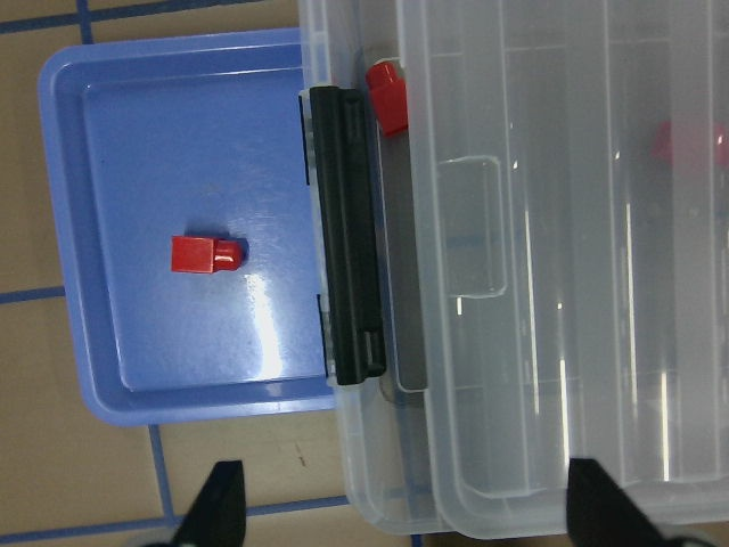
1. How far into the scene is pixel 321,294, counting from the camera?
0.329 metres
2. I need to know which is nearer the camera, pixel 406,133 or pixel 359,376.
pixel 359,376
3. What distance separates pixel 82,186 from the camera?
0.472 metres
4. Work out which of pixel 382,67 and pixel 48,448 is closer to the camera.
pixel 382,67
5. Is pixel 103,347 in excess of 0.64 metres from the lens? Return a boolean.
false
